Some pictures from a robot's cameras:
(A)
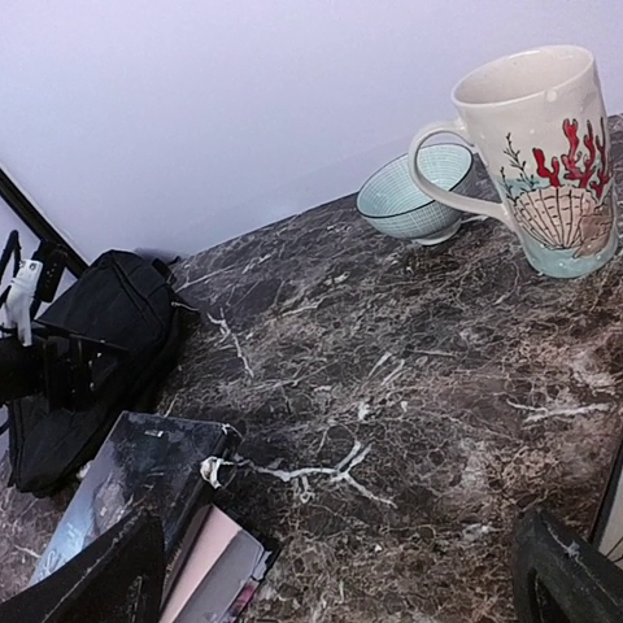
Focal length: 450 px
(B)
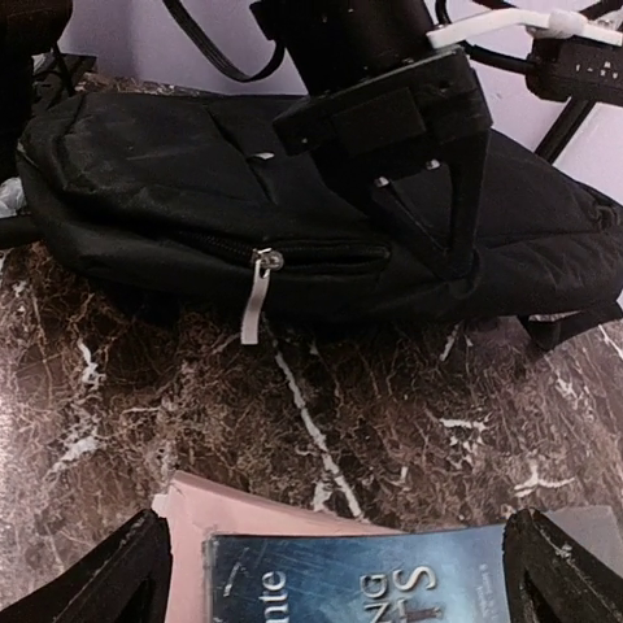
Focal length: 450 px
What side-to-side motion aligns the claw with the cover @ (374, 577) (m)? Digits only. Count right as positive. 0.013
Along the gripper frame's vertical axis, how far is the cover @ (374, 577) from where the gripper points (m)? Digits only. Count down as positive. 0.056
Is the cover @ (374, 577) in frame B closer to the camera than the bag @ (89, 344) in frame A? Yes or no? Yes.
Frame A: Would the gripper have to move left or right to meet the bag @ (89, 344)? left
